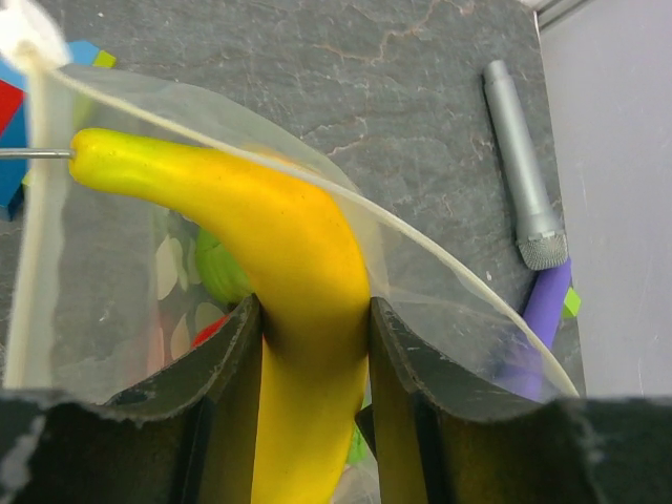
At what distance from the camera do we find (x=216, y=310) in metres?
0.304

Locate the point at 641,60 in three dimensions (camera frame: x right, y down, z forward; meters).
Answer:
(0.359, -0.226, 0.540)

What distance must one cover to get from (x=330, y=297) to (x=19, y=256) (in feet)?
0.689

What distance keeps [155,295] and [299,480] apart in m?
0.179

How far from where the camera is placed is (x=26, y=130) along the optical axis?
0.239 meters

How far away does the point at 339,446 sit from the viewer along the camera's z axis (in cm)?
15.7

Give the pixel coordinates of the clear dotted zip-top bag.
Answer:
[103,232]

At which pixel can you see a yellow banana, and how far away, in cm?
(291, 232), 13.5 cm

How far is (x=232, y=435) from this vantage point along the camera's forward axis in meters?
0.083

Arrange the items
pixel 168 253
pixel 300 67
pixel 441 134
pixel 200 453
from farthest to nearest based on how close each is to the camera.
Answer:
1. pixel 441 134
2. pixel 300 67
3. pixel 168 253
4. pixel 200 453

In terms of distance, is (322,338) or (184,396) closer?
(184,396)

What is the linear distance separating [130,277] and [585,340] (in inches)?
20.32

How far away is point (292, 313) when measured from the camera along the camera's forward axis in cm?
13.8

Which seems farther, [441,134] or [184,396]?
[441,134]

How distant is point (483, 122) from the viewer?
0.508 metres

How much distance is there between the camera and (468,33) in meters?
0.526

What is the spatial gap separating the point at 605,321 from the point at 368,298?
50.4 centimetres

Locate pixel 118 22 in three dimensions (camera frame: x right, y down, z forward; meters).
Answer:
(-0.151, -0.159, 0.309)

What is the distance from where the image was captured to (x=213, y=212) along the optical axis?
0.132 m
